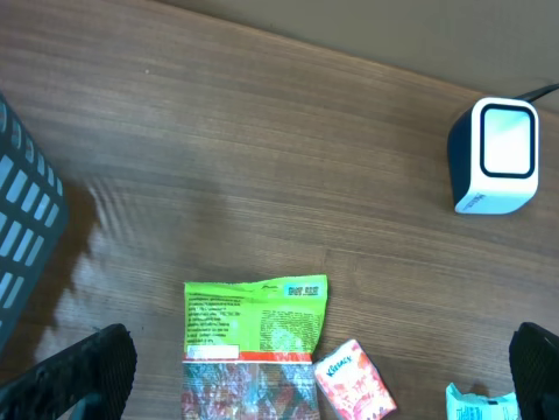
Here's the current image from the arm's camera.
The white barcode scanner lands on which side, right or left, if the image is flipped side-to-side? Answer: Left
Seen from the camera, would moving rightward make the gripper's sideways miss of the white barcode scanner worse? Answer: No
